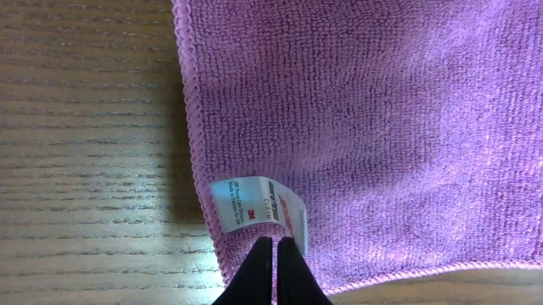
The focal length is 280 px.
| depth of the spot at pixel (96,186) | 9.4 centimeters. |
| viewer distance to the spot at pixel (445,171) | 10.4 centimeters. |
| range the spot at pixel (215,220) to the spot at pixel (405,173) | 7.0 centimeters. |
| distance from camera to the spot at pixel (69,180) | 9.2 centimeters. |
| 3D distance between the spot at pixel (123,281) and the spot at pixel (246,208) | 5.7 centimeters. |
